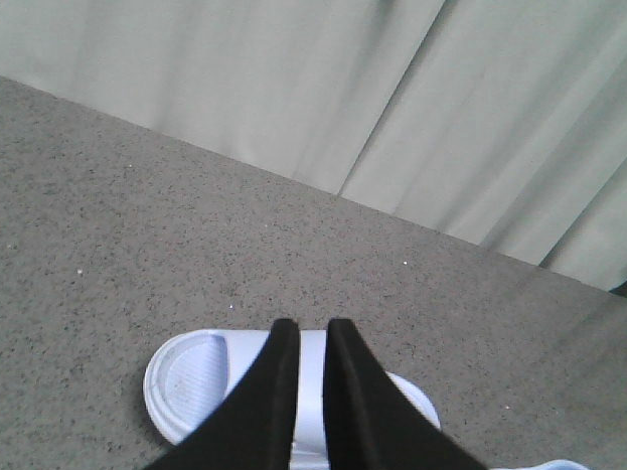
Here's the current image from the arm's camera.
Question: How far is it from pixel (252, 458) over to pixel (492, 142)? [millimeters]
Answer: Around 682 millimeters

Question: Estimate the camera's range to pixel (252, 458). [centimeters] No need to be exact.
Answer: Around 6 centimeters

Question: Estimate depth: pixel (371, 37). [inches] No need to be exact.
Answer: Around 22 inches

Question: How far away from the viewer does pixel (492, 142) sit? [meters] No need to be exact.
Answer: Around 0.68 meters

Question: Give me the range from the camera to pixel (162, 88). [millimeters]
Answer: Around 566 millimeters

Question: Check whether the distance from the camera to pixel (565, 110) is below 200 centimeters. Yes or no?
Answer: Yes

